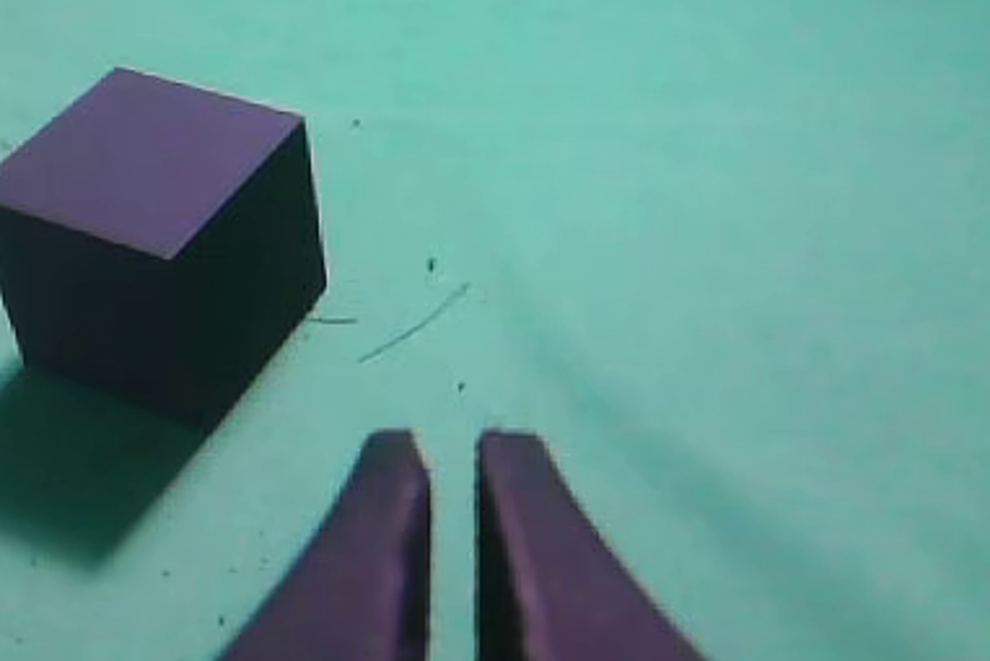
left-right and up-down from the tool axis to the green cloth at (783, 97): Right by 11.1 cm / down by 7.3 cm
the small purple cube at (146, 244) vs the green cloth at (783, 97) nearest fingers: The small purple cube
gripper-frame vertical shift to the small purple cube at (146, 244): Down by 5.3 cm
